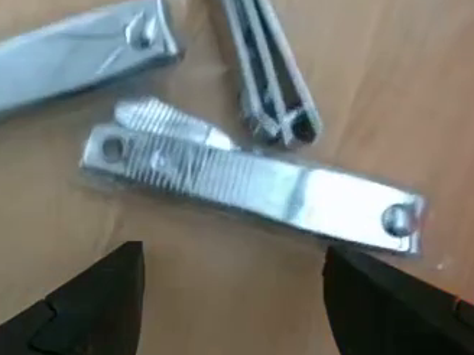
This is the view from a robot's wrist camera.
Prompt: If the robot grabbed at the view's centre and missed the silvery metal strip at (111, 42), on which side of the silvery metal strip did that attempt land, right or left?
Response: right

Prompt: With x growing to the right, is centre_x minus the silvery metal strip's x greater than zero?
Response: yes

